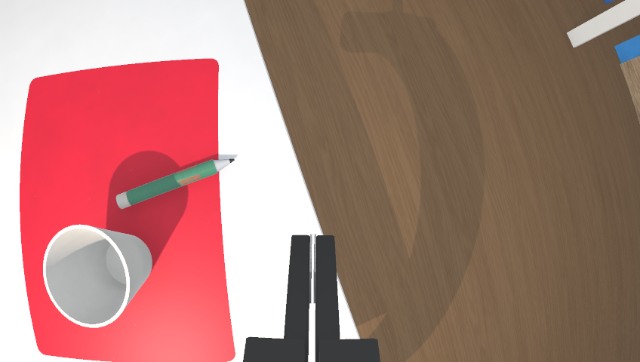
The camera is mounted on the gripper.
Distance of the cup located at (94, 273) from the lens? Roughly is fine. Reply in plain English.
It's 274 mm away.

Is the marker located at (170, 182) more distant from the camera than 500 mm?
No

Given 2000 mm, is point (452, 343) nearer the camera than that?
Yes

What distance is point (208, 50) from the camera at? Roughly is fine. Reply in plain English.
359 mm or so.

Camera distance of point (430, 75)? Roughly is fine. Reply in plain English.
1200 mm from the camera.

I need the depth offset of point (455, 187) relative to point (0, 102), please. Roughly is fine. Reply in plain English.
Something like 884 mm.

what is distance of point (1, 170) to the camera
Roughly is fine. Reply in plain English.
I'd say 281 mm.

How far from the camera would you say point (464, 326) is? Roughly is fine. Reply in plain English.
About 1122 mm.

